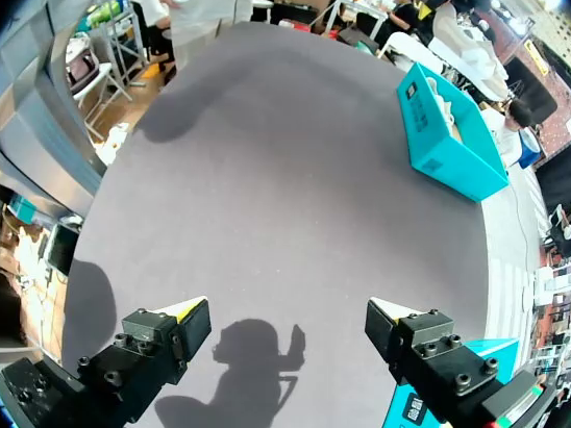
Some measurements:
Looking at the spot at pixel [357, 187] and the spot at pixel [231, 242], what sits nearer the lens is the spot at pixel [231, 242].
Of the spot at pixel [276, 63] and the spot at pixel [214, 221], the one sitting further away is the spot at pixel [276, 63].
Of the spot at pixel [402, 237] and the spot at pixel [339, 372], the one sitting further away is the spot at pixel [402, 237].
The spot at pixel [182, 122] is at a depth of 39.6 cm.
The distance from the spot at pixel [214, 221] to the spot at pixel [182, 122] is 23.6 cm.
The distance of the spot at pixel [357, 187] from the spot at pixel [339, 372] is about 33.7 cm.
